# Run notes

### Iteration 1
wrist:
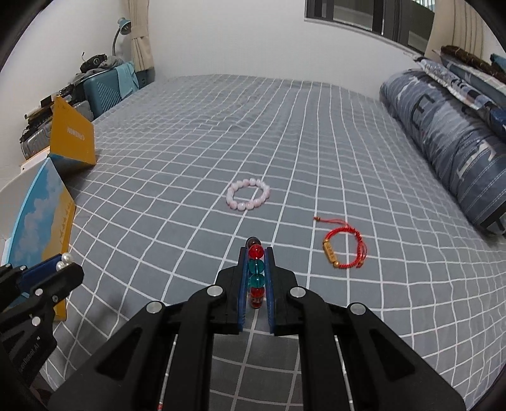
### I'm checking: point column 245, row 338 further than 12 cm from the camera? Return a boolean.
true

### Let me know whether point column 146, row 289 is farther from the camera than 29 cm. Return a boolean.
false


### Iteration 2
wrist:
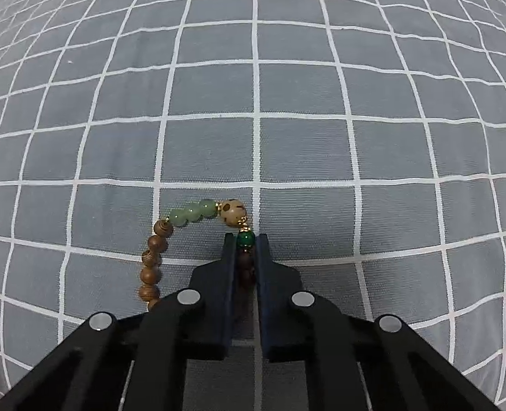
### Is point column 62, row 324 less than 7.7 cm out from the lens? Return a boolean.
false

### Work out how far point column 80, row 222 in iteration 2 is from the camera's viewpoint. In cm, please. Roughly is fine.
~13 cm

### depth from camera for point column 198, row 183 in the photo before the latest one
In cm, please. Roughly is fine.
~32 cm


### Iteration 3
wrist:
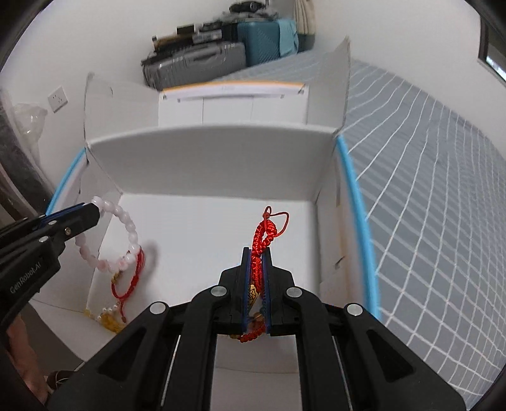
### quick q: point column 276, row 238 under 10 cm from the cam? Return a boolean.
false


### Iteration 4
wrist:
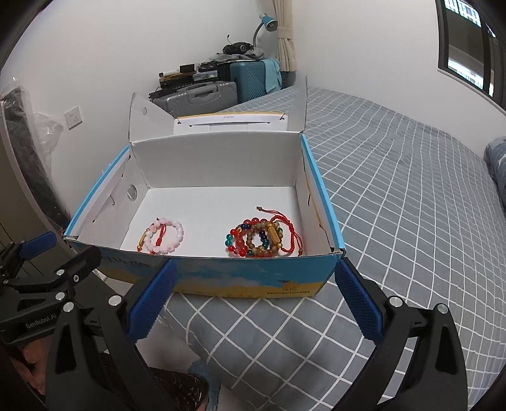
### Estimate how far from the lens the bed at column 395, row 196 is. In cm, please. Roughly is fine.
~38 cm

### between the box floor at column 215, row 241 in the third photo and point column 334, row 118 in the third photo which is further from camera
the box floor at column 215, row 241 in the third photo

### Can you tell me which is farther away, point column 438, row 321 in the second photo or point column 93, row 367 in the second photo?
point column 438, row 321 in the second photo


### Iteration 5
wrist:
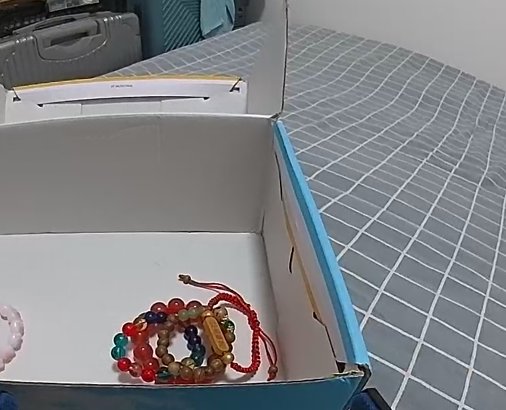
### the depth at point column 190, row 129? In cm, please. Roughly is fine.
~33 cm

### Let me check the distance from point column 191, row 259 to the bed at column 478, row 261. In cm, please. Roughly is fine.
~32 cm

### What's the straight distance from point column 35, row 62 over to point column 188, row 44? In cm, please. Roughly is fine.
~49 cm

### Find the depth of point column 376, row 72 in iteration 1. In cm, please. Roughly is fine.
~70 cm

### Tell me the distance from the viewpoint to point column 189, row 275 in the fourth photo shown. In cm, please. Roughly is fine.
~18 cm

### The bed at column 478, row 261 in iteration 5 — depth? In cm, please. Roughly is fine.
~42 cm

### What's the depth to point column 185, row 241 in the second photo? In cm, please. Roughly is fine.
~13 cm

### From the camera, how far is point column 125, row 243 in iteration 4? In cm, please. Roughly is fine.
~29 cm

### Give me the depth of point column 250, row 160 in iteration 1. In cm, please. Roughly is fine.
~39 cm

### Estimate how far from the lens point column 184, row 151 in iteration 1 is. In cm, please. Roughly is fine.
~41 cm

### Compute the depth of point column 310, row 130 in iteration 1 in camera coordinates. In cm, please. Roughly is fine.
~54 cm

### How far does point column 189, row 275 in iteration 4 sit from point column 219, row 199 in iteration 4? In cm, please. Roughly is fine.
~20 cm

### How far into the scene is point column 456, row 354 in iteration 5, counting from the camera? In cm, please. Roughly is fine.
~29 cm

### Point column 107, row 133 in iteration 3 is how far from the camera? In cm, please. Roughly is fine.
~23 cm

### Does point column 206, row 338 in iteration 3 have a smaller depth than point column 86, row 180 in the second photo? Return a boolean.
true

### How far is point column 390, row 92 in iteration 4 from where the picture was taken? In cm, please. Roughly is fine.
~81 cm

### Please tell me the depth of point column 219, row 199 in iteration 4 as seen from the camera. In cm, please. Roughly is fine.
~37 cm

